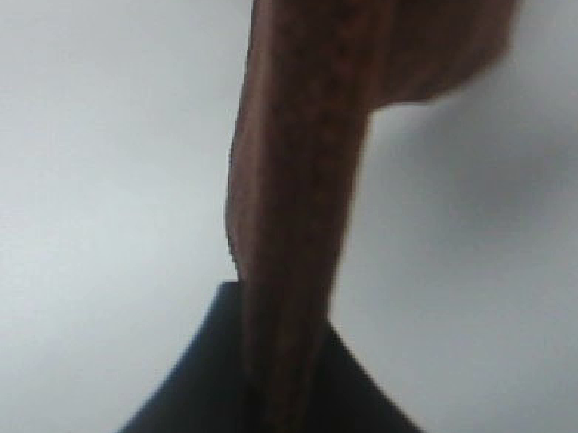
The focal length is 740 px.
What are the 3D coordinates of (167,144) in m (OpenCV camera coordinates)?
(-0.045, -0.027, 0.272)

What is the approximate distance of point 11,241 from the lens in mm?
268

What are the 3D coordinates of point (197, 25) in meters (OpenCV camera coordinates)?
(-0.035, -0.073, 0.276)

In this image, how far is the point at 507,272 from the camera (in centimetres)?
27.7

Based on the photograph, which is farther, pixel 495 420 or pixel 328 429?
pixel 495 420

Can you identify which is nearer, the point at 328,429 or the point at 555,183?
the point at 328,429

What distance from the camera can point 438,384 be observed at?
0.899 feet

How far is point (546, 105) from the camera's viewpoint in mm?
280

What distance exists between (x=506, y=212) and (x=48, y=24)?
18.7 cm

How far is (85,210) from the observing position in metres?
0.27

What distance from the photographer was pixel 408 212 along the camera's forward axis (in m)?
0.28

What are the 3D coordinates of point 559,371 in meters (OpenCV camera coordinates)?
(0.096, 0.055, 0.277)

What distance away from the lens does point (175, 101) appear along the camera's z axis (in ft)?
0.90

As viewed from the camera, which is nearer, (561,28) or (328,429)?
(328,429)

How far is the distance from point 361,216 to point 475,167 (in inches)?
1.83

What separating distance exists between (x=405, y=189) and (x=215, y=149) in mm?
72

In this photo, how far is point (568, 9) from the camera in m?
0.28

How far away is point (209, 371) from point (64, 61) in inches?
8.42

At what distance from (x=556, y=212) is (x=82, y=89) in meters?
0.18

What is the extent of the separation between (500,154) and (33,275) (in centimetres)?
17.7

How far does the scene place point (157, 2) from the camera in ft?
0.91
